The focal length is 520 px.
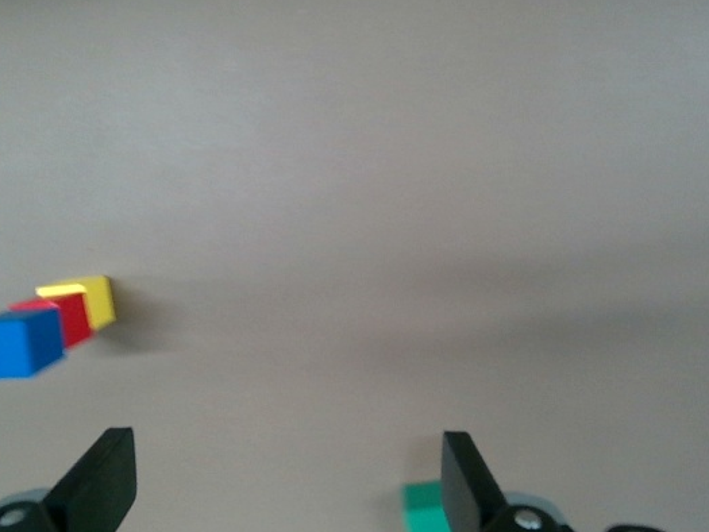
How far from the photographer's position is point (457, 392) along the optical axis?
0.568 meters

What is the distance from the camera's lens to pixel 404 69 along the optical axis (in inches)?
20.15

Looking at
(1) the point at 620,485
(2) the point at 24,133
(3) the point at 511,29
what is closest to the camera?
(3) the point at 511,29

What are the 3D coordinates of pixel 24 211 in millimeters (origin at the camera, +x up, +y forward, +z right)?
(60, 551, -362)

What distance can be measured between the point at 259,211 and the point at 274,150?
0.212 ft

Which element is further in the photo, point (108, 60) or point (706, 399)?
point (706, 399)

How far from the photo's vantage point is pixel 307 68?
515mm

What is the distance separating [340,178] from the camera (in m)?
0.533

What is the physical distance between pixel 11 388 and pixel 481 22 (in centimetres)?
65.1

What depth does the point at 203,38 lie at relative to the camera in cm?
51.3

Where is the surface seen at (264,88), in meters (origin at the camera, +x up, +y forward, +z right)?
(0.180, 0.520, -0.092)

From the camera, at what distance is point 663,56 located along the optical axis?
19.76 inches

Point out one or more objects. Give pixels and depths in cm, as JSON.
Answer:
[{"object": "green cube", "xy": [427, 516], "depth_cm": 53.1}]

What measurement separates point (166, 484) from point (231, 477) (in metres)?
0.079

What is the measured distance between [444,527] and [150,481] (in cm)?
33.6

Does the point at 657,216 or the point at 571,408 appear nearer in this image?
the point at 657,216

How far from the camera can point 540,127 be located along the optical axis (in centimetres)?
51.7

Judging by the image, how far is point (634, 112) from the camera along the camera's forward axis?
51.2 centimetres
